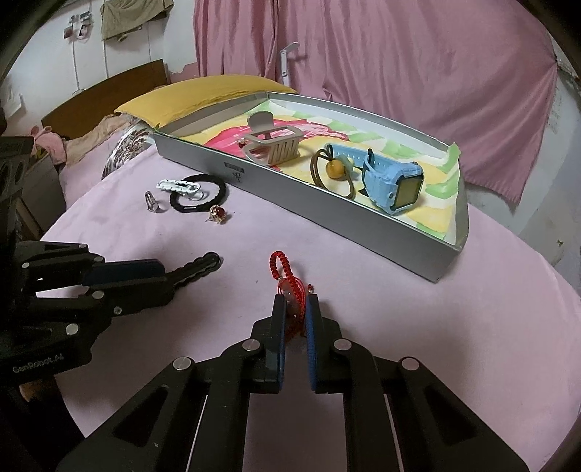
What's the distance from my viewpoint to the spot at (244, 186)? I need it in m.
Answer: 0.184
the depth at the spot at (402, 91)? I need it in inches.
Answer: 33.8
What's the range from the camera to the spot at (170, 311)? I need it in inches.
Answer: 4.7
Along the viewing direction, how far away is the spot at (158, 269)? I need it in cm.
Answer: 12.6
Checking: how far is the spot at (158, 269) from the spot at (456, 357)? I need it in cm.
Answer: 20.3
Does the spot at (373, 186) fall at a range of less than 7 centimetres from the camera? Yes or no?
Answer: no
